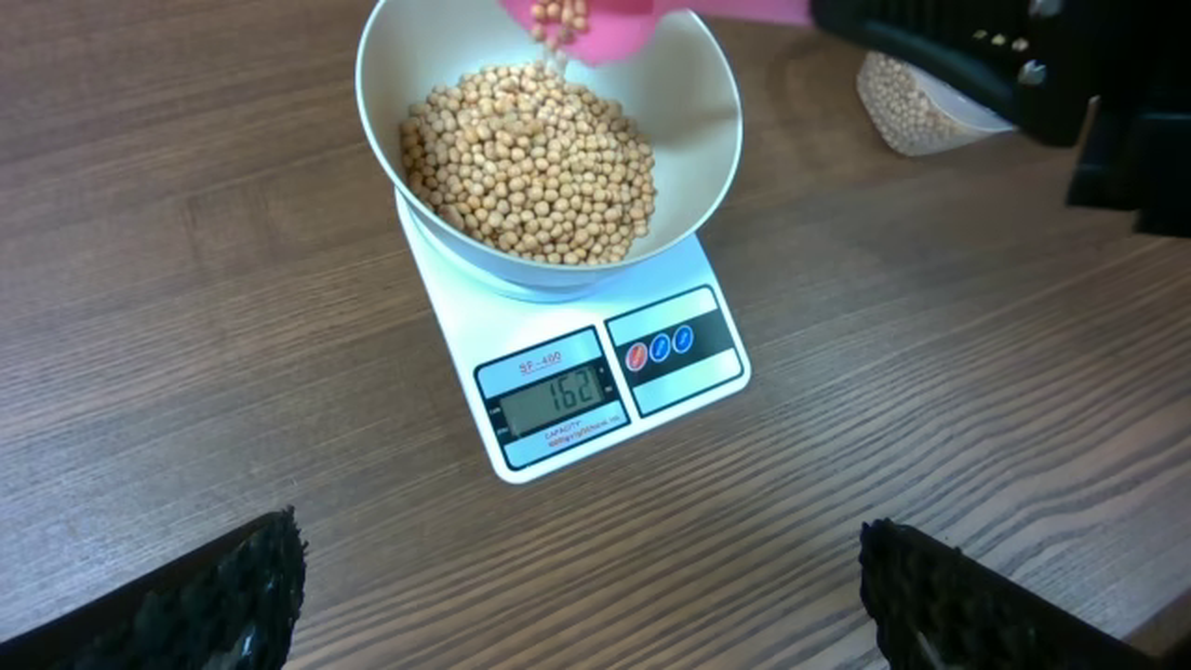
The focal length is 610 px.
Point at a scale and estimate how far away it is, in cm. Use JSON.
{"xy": [592, 361], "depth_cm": 31.7}
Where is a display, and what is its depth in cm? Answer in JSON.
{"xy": [555, 399], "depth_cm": 31.1}
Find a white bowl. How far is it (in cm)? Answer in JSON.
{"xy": [432, 40], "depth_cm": 28.4}
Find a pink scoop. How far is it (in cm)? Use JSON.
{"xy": [618, 34], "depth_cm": 22.8}
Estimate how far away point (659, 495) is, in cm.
32.4
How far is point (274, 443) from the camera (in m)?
0.290
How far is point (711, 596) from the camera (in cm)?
31.6
